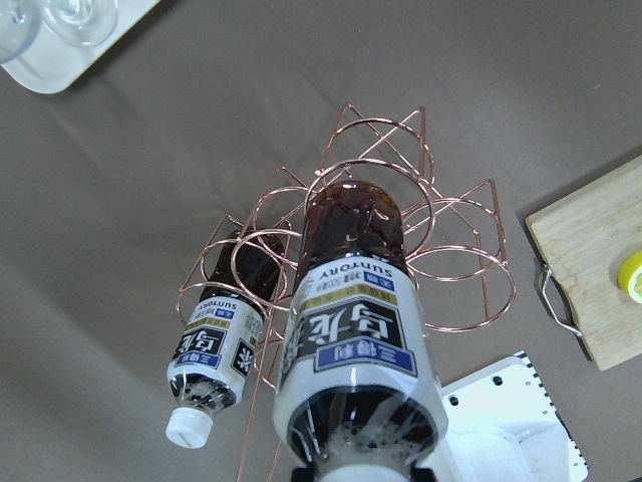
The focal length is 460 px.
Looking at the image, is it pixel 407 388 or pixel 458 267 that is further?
pixel 458 267

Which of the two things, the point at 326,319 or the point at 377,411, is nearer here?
the point at 377,411

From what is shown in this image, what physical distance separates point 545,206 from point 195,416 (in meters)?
0.400

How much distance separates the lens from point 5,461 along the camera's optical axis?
2.101 ft

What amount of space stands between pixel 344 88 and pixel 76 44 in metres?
0.243

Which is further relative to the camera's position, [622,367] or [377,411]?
[622,367]

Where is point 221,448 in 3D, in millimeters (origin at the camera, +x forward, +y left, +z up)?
(635, 138, -286)

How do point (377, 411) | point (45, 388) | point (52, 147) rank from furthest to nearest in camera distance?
1. point (45, 388)
2. point (52, 147)
3. point (377, 411)

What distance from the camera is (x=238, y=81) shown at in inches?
16.95

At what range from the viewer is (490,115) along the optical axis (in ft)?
1.470

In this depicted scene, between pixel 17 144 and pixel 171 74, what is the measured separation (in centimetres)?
17.1

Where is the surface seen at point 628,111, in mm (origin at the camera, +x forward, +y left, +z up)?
(449, -297, 124)

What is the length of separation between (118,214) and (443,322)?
385mm

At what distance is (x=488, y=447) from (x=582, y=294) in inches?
9.07

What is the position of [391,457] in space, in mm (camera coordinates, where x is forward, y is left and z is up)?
(138, -21, -65)

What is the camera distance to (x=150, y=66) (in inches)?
16.67

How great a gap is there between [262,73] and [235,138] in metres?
0.066

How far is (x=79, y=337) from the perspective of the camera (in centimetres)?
55.2

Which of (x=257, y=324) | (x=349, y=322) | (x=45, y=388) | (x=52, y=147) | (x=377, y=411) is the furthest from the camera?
(x=45, y=388)

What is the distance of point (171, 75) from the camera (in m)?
0.427

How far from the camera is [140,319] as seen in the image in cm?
54.2

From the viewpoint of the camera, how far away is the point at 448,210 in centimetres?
49.0

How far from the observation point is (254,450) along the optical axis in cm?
63.5
